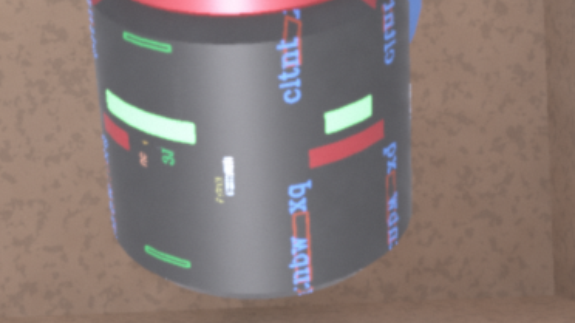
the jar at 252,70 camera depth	0.455 m
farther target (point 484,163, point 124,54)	Point 484,163
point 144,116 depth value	0.473 m
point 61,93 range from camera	0.672 m
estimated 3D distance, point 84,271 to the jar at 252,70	0.237 m
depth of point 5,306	0.670 m
